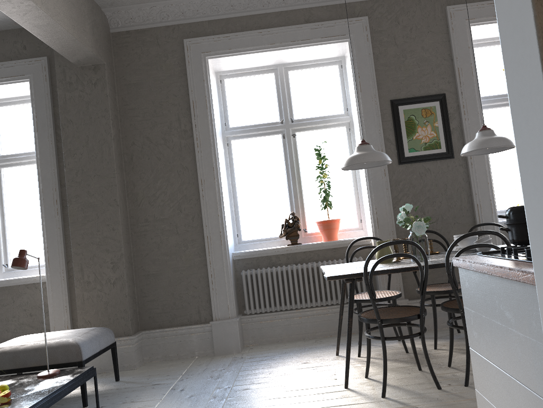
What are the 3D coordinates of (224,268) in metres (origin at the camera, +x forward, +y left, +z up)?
(4.34, 0.63, -0.59)

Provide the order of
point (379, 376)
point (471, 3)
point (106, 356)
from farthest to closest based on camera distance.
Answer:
1. point (471, 3)
2. point (106, 356)
3. point (379, 376)

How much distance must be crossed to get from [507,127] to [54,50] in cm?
723

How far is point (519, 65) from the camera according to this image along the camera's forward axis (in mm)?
1107

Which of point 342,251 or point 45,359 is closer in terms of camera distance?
point 45,359

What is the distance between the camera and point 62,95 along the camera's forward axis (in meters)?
4.30

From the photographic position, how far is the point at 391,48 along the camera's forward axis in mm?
4452

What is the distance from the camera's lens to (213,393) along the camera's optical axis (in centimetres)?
323

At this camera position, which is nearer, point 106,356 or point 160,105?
point 106,356

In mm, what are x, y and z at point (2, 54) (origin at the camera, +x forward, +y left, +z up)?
(4545, 2796, 1439)

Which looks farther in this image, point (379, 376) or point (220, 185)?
point (220, 185)

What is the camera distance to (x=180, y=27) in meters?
4.52

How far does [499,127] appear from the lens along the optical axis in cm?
835

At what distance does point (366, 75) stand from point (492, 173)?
4869 millimetres

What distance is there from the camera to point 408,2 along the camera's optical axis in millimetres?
4474

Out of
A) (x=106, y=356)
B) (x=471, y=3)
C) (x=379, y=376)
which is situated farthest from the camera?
(x=471, y=3)

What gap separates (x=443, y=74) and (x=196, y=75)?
2336 mm

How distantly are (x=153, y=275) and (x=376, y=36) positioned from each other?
3.08m

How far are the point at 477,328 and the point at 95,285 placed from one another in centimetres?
347

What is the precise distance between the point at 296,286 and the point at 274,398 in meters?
1.54

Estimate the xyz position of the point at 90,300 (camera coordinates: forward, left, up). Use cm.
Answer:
(419, 180, -86)

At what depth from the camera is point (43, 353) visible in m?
3.28

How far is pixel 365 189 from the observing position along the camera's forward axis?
4.47 m
